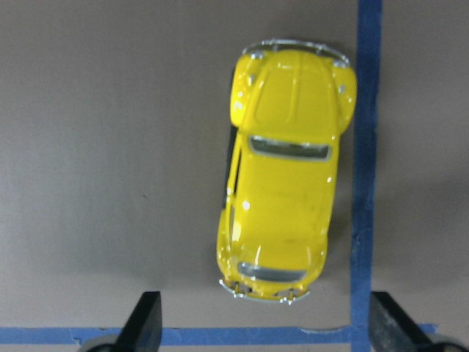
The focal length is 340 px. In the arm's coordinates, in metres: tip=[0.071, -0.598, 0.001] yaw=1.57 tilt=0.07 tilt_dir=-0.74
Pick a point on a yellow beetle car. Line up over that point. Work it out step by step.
Yellow beetle car: at (292, 105)
Where the gripper would land: (262, 290)
Gap right in the image ≈ 0.011 m
Gap up in the image ≈ 0.088 m
Image right, in the arm's axes = (cos(yaw), sin(yaw)) = (cos(1.57), sin(1.57)) = (0.001, 1.000)
Image up, in the arm's axes = (-sin(yaw), cos(yaw)) = (-1.000, 0.001)
Move = gap right × image right + gap up × image up = 0.011 × (0.001, 1.000) + 0.088 × (-1.000, 0.001) = (-0.088, 0.011) m
New position = tip + move = (0.071, -0.598) + (-0.088, 0.011) = (-0.017, -0.587) m
Distance to move = √((-0.088)² + 0.011²) = 0.089 m
Already lined up (within 0.02 m)? 0.089 ≥ 0.02, so no
